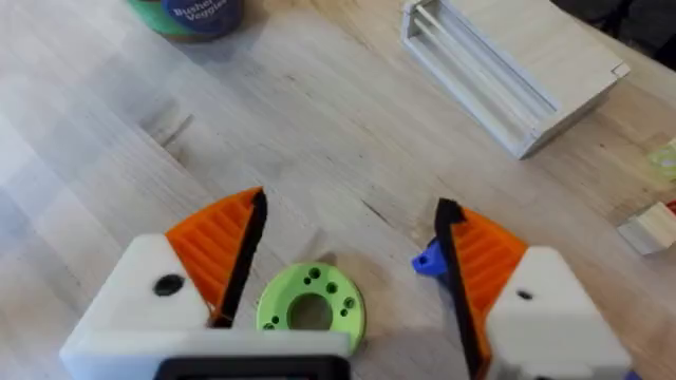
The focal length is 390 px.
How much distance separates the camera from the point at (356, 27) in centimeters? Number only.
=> 43.8
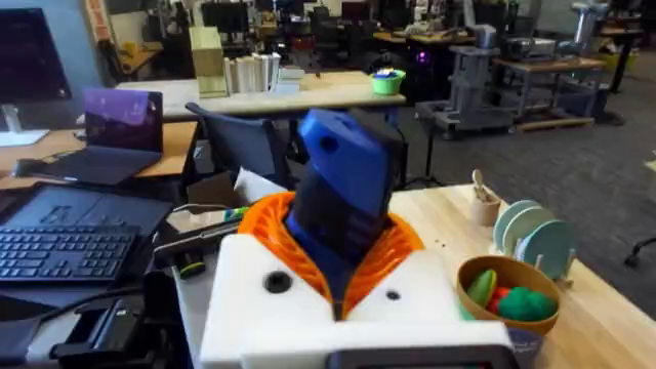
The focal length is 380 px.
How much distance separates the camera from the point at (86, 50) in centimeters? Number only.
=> 249.1
